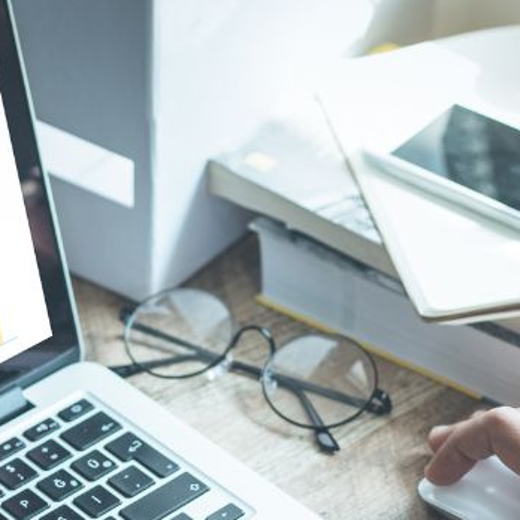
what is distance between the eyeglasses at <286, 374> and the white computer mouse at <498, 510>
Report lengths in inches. approximately 5.2 inches
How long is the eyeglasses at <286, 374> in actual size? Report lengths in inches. approximately 5.0 inches
